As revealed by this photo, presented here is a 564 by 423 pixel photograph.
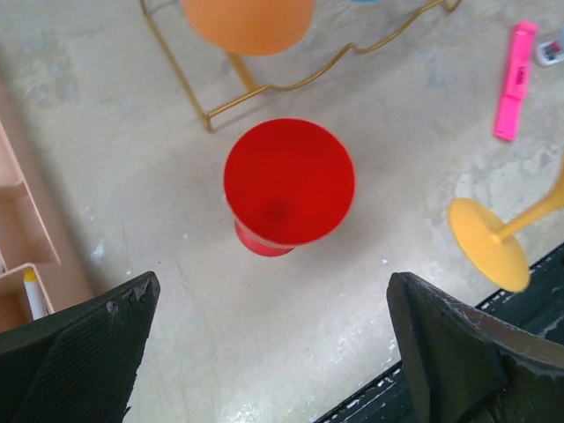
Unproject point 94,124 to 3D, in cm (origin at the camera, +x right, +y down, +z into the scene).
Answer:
(-19.0, -8.8, 39.3)

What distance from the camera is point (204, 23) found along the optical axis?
21.8cm

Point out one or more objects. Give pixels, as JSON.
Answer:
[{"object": "red glass", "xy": [289, 181]}]

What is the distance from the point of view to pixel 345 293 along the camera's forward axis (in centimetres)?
39.5

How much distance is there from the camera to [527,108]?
0.459 meters

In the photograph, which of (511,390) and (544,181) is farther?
(544,181)

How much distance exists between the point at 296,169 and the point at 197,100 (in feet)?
0.555

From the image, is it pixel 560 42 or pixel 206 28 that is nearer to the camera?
pixel 206 28

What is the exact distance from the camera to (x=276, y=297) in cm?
38.6

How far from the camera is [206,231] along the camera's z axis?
1.277 ft

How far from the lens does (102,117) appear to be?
0.395 meters

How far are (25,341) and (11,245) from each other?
295 millimetres

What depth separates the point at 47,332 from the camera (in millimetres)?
88

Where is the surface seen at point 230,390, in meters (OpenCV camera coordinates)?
(-0.050, 0.174, 0.367)

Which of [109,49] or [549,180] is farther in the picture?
[549,180]

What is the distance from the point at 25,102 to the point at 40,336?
0.389 meters

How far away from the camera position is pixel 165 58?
413 millimetres

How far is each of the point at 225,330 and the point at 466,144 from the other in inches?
13.59
